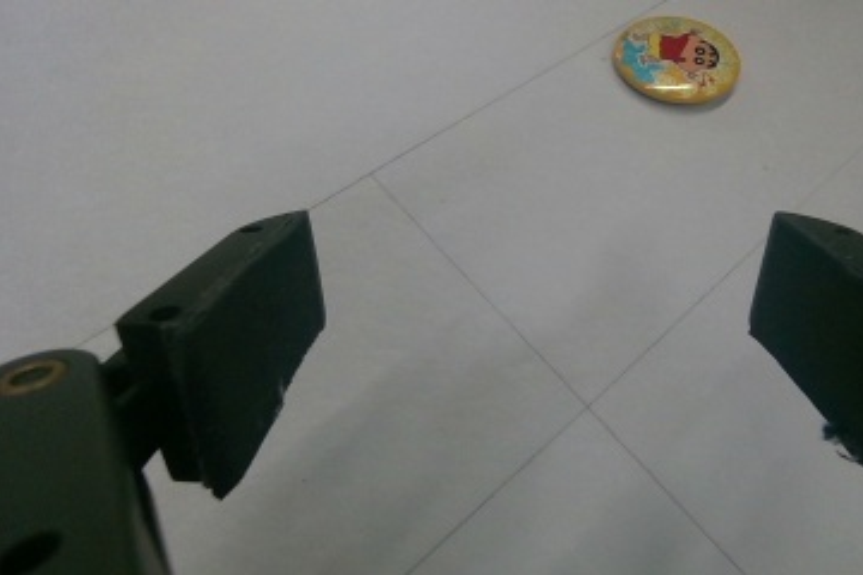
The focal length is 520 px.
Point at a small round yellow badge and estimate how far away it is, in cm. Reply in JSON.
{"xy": [674, 53], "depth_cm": 18.0}
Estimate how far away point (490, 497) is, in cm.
11.7
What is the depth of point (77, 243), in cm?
13.9
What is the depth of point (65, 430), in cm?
5.2
